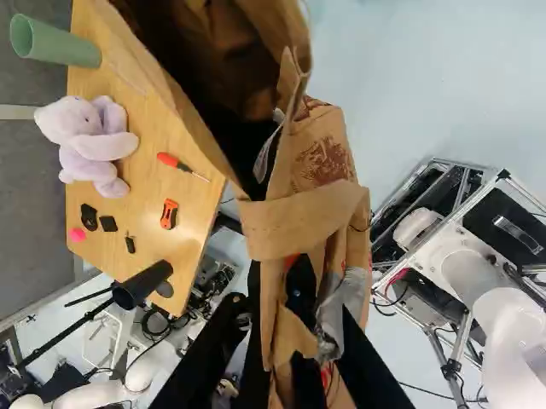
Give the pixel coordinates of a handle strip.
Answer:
[299, 224]

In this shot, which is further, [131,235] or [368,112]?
[368,112]

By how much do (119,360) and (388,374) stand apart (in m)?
1.41

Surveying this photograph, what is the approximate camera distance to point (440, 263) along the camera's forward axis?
2.079 feet

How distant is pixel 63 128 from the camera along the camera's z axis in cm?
47.0

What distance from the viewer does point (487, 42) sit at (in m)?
0.88

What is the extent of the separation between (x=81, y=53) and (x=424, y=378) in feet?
8.18

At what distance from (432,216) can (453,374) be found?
1.592ft

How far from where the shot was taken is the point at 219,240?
1.56 metres

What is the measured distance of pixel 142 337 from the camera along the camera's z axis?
3.496 ft

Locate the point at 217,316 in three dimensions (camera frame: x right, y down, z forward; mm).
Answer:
(-35, 58, 113)

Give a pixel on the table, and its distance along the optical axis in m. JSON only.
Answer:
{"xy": [146, 210], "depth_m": 0.702}

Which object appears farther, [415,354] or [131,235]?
[415,354]

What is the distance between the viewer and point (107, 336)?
1.16 meters

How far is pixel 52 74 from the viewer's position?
599mm

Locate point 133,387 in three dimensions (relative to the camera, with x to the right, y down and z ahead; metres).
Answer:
(-0.634, 0.758, 0.851)

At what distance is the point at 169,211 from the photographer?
0.67 m

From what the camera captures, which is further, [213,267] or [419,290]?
[213,267]

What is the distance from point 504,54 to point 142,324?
7.464 ft
